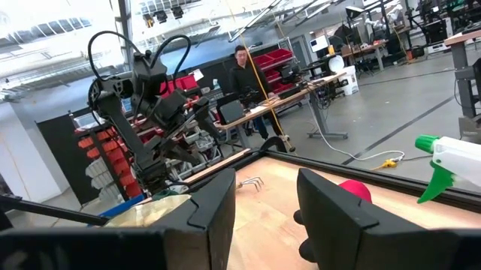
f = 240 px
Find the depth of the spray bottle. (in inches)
7 inches.
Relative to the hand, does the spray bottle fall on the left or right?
Right.
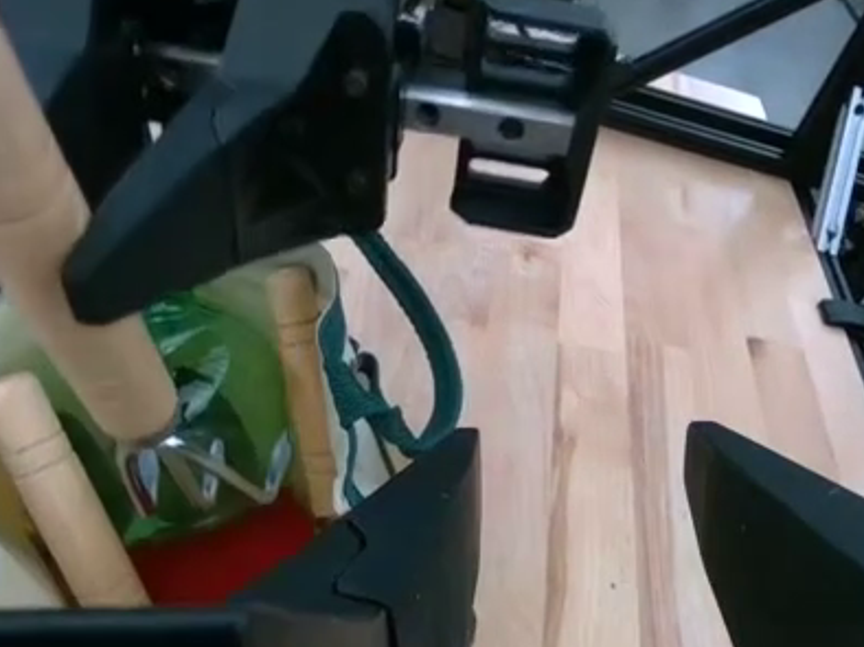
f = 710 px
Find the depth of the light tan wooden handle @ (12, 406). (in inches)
8 inches.
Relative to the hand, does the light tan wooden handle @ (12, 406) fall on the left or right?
Left.
